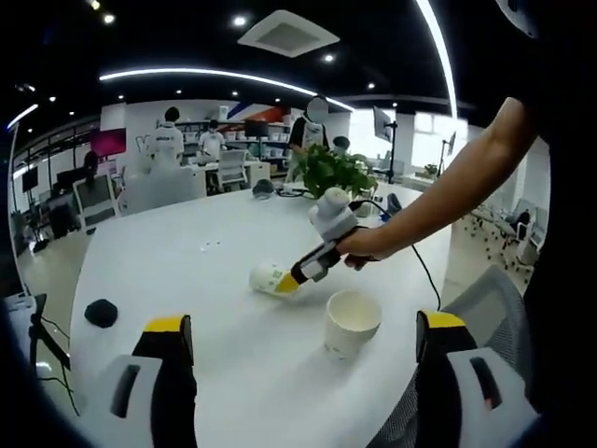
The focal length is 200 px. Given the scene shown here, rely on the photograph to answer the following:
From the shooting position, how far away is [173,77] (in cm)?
269.1

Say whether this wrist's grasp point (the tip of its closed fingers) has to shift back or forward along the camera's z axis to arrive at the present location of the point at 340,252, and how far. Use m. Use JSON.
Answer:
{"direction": "forward", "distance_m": 0.189}

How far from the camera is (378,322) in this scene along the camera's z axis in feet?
0.685

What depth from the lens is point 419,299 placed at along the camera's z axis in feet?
1.237

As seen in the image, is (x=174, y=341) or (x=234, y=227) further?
(x=234, y=227)

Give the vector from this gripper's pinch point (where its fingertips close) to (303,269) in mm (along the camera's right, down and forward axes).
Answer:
(4, 23, 188)

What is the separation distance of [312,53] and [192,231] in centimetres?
392.2

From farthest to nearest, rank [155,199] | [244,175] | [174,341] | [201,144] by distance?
[201,144], [244,175], [155,199], [174,341]

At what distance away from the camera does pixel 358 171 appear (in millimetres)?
837

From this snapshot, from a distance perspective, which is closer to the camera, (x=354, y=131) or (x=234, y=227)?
(x=234, y=227)

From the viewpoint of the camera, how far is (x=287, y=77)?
3875 mm

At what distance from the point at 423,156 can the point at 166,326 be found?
6008 mm

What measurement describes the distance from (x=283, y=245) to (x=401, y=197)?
1166 mm

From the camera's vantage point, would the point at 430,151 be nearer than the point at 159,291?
No

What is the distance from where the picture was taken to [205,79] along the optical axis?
11.106 feet

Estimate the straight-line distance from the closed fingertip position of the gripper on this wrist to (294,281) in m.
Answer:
0.203

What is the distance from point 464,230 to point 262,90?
6.301 metres

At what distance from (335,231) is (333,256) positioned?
0.134 ft

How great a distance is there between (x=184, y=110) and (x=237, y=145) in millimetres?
1908

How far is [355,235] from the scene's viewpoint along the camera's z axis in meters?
0.308

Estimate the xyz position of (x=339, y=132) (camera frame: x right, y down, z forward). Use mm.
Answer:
(1239, -3118, 6175)

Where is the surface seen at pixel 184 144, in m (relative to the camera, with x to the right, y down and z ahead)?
(-2.989, -1.993, 4.040)

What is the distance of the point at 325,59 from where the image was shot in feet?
9.638

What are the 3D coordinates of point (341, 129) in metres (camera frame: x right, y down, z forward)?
(1.325, -3.190, 6.085)

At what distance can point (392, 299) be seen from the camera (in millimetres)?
386

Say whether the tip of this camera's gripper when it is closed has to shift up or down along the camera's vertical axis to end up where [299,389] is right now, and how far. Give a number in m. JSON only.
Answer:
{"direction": "down", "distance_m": 0.181}

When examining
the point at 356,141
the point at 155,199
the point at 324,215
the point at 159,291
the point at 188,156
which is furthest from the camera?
the point at 356,141
